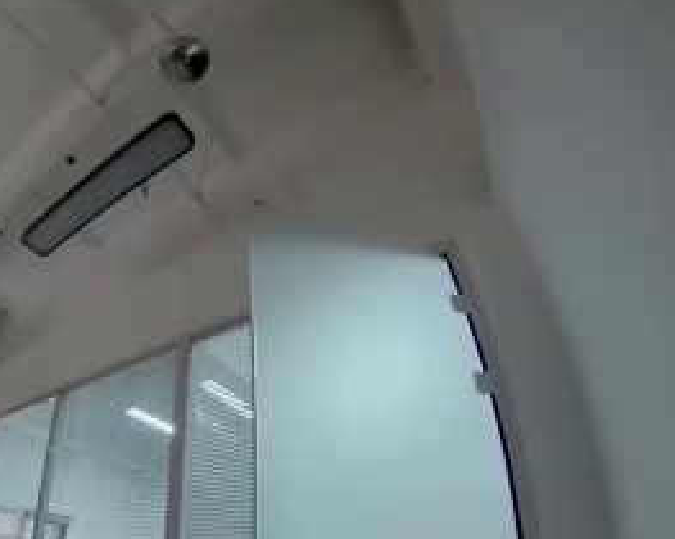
Of the point at (204, 219) and the point at (191, 134), which has the smaller depth? point at (191, 134)
what is distance of the point at (132, 411) to the camera
Measure in centimetres. Leave out the unit. 183
Is the distance from the camera to the point at (165, 293) smaller than the distance from the camera to the point at (296, 114)? (yes/no) Yes
